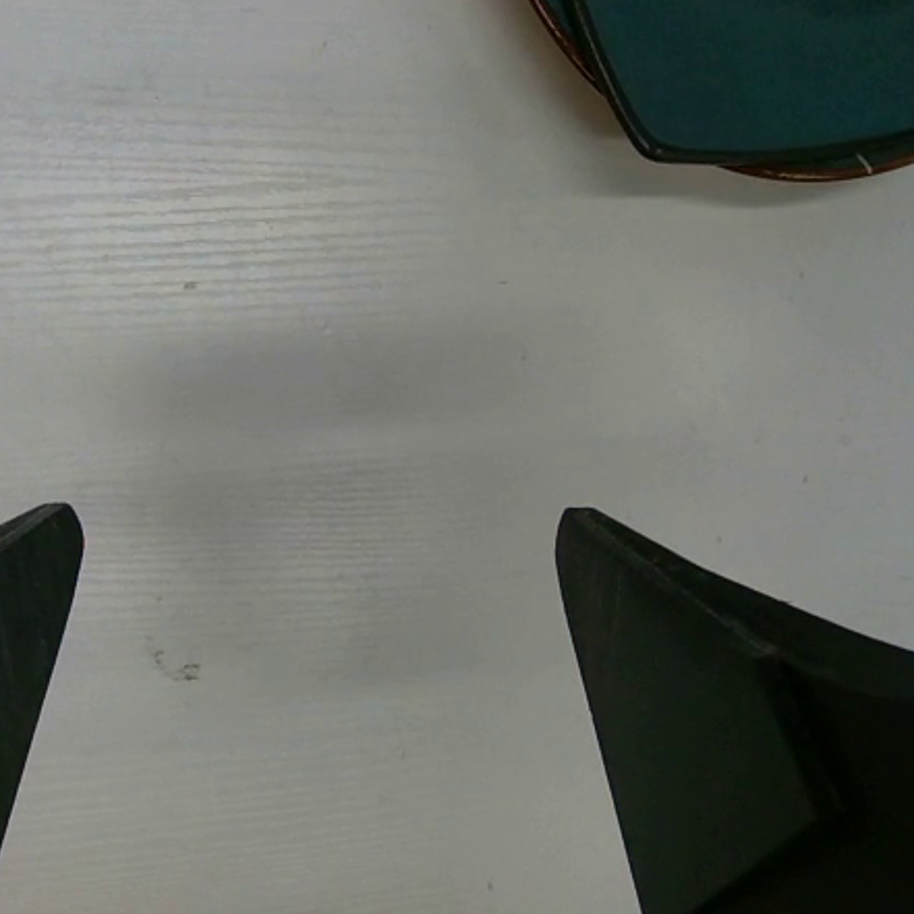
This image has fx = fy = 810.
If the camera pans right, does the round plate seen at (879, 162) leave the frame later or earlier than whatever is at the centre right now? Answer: later
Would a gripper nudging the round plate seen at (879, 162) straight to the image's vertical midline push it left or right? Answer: left
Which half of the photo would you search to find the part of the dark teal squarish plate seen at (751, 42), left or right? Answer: right
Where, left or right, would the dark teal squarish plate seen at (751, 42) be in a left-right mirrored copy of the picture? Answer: left
